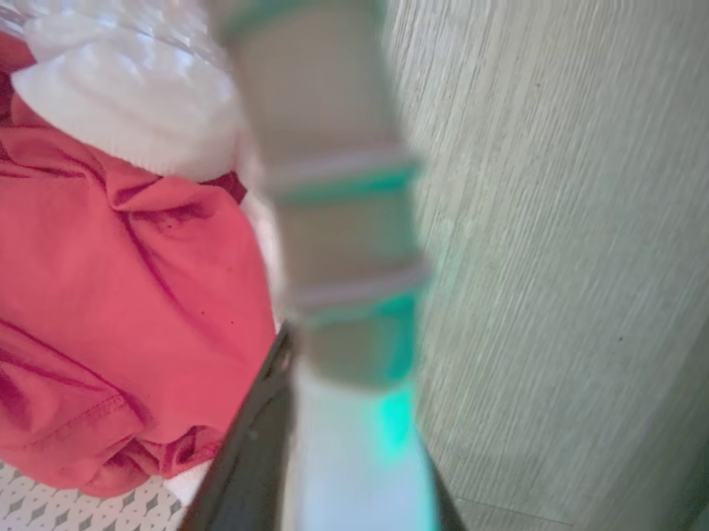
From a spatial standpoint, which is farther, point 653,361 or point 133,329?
point 653,361

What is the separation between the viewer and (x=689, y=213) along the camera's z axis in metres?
0.18

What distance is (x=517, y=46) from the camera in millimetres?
166

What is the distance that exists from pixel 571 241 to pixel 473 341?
69mm

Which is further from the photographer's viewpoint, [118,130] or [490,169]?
[490,169]

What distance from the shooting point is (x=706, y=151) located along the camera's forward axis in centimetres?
17.0

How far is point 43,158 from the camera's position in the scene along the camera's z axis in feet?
0.44

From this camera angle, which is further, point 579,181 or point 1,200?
point 579,181

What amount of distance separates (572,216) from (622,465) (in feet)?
0.50

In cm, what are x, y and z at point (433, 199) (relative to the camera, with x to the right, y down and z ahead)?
(3.9, -3.3, 18.7)

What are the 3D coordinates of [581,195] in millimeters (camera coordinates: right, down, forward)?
(106, -33, 179)

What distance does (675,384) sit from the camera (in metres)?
0.20

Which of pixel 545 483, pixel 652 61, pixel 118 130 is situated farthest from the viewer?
pixel 545 483

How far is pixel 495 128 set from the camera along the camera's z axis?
0.18m

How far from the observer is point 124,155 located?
128 millimetres

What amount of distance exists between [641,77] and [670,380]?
0.508 ft

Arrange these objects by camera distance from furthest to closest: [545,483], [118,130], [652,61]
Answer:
[545,483], [652,61], [118,130]

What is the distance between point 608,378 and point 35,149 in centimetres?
29.5

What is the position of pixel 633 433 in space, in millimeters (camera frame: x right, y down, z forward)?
(156, 94, 215)

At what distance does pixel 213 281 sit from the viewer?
5.59 inches

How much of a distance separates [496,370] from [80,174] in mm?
224

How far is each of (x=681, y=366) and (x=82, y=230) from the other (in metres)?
0.29

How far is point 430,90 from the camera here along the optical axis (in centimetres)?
17.4
